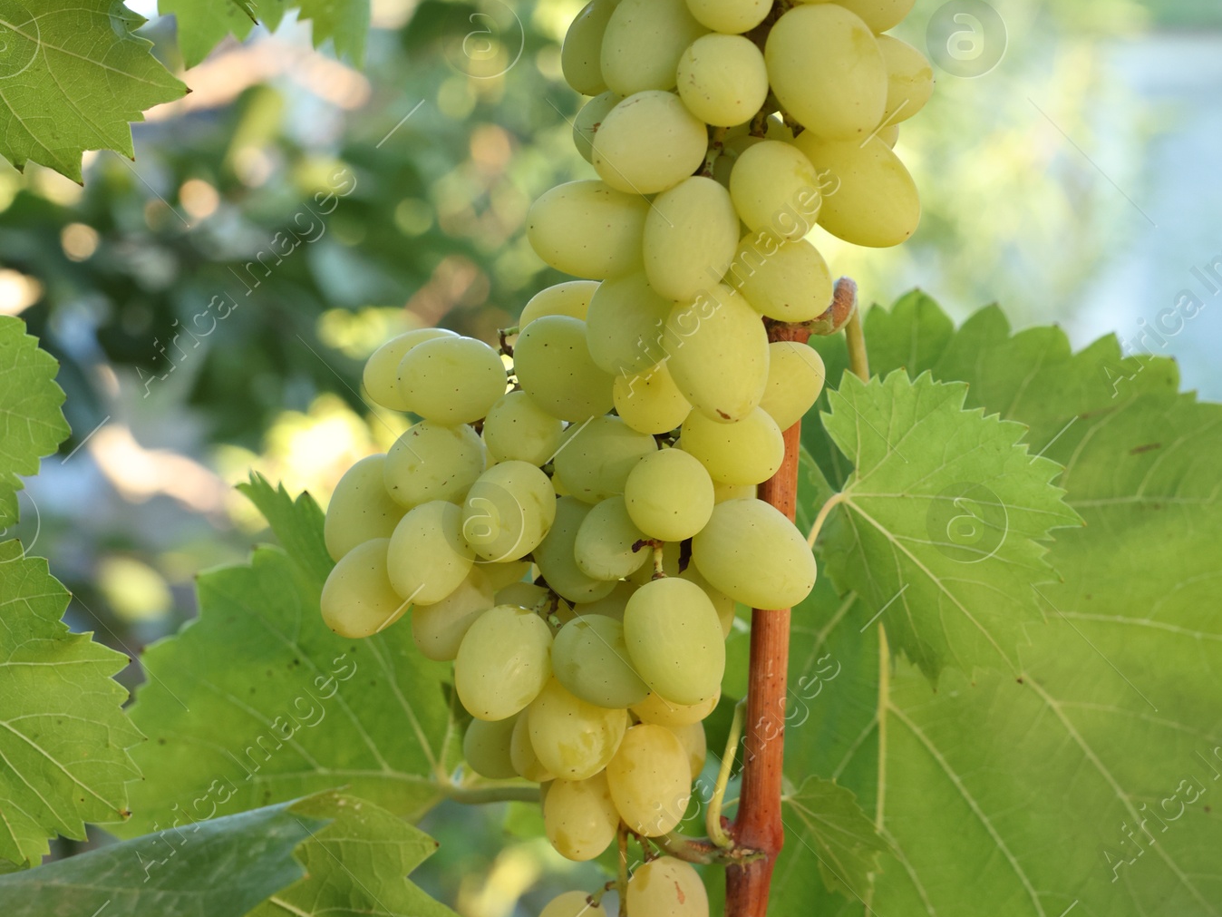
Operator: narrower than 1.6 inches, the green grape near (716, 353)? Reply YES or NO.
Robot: YES
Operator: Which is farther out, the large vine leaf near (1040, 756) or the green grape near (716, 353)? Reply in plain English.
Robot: Seen from the camera, of the large vine leaf near (1040, 756) and the green grape near (716, 353) the further one is the large vine leaf.
